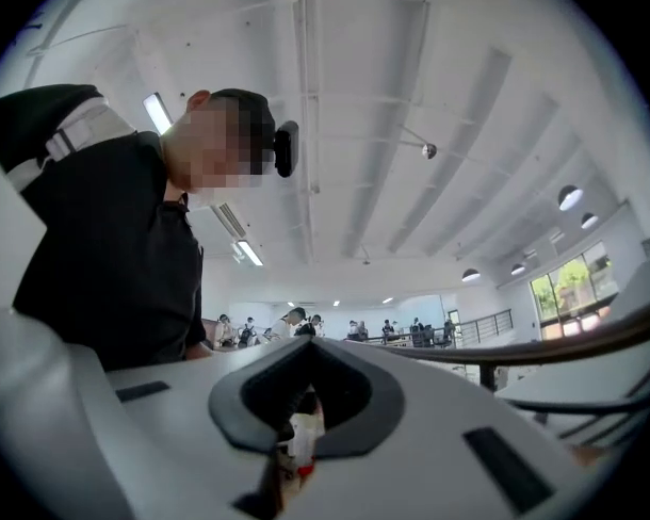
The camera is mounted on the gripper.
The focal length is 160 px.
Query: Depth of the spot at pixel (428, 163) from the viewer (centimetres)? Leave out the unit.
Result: 268.2
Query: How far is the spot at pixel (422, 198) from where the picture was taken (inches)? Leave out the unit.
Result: 140.8
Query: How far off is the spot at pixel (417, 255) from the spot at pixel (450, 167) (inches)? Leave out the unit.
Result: 143.5
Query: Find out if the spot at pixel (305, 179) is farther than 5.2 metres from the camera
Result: no
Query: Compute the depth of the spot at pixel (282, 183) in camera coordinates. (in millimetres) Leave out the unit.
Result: 2831
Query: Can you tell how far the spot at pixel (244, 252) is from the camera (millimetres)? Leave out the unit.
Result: 3495
